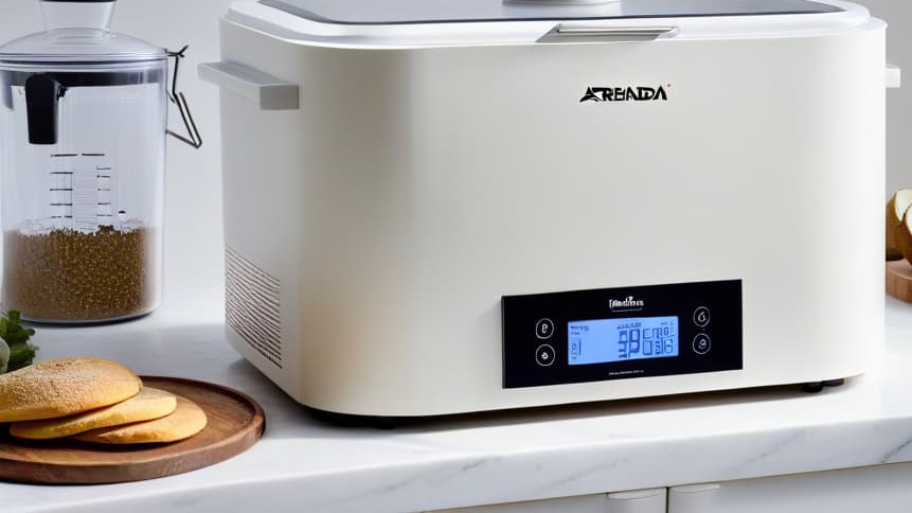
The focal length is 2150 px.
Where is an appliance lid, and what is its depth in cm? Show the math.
Pixel: (543, 16)
Edges: (227, 16), (864, 12)
Size in pixels = √((864 - 227)² + (16 - 12)²) = 637 px
Actual size ≈ 39.5 cm
Distance from the camera = focal length · actual size / size in pixels = 2150 · 39.5 / 637 = 133.3 cm
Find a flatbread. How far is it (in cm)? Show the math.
Pixel: (101, 417)
Edges: (14, 436), (175, 399)
Size in pixels = √((175 - 14)² + (436 - 399)²) = 165 px
Actual size ≈ 9.5 cm
Distance from the camera = focal length · actual size / size in pixels = 2150 · 9.5 / 165 = 123.8 cm
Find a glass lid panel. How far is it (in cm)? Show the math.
Pixel: (537, 10)
Edges: (268, 5), (832, 5)
Size in pixels = 832 - 268 = 564 px
Actual size ≈ 36.0 cm
Distance from the camera = focal length · actual size / size in pixels = 2150 · 36.0 / 564 = 137.2 cm
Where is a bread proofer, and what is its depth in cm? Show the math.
Pixel: (548, 193)
Edges: (228, 198), (878, 188)
Size in pixels = √((878 - 228)² + (198 - 188)²) = 650 px
Actual size ≈ 39.5 cm
Distance from the camera = focal length · actual size / size in pixels = 2150 · 39.5 / 650 = 130.7 cm
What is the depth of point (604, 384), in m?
1.31
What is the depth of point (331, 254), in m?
1.28
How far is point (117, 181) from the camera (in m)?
1.52
